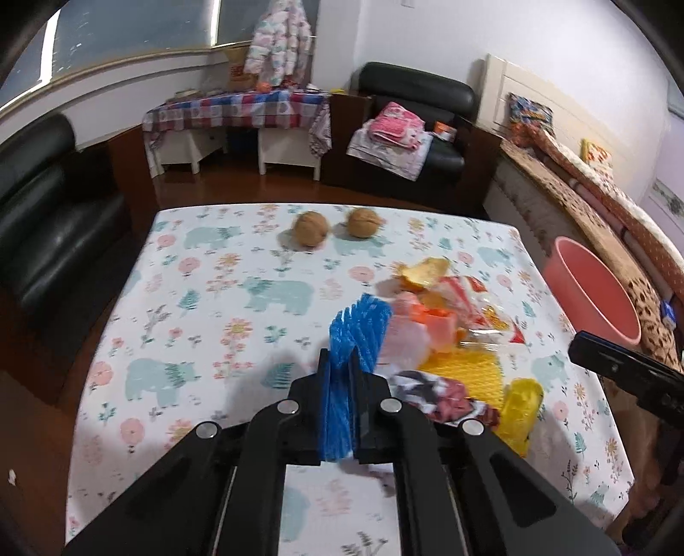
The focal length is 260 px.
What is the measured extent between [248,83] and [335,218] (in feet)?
5.250

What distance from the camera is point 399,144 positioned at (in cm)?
110.0

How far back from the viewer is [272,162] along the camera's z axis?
56.18 inches

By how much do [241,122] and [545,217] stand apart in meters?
1.543

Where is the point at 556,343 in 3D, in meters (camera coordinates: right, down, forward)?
(0.241, 0.059, 0.215)

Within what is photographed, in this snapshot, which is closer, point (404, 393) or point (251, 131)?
point (404, 393)

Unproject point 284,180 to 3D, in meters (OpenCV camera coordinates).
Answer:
(-0.330, -0.650, 1.443)

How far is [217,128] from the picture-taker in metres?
1.516

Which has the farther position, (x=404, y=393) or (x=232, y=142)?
(x=232, y=142)

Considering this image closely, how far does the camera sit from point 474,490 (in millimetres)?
44

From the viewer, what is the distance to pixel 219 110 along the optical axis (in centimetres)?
113.7

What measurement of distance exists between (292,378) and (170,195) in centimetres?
163.4

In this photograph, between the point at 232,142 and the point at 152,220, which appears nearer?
the point at 152,220

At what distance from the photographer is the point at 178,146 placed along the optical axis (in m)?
1.346

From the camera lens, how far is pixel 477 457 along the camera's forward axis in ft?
0.165

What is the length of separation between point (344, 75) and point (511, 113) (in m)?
1.191

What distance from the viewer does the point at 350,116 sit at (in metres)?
1.104

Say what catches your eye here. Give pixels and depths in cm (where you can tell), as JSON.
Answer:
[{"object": "blue foam net sleeve", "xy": [359, 327]}, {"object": "counter", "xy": [205, 299], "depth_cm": 20.9}]
